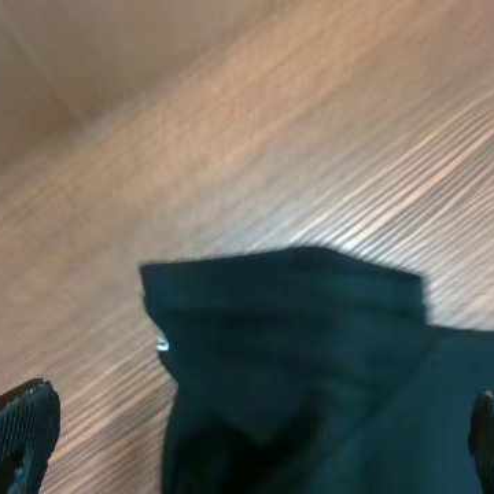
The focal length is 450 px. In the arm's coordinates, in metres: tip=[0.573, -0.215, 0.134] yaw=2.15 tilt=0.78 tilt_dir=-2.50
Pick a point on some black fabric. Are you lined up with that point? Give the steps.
Black fabric: at (328, 386)
Spot straight below the gripper: (282, 400)
Gap right in the picture ≈ 0.023 m
Gap up in the picture ≈ 0.006 m
Picture right, in the arm's axes = (cos(yaw), sin(yaw)) = (cos(2.15), sin(2.15)) = (-0.547, 0.837)
Picture up, in the arm's axes = (-sin(yaw), cos(yaw)) = (-0.837, -0.547)
Move = gap right × picture right + gap up × picture up = 0.023 × (-0.547, 0.837) + 0.006 × (-0.837, -0.547) = (-0.018, 0.016) m
Target = tip + move = (0.573, -0.215) + (-0.018, 0.016) = (0.555, -0.199) m
Distance to move = √((-0.018)² + 0.016²) = 0.024 m
Lined up (within 0.02 m)? 0.024 ≥ 0.02, so no
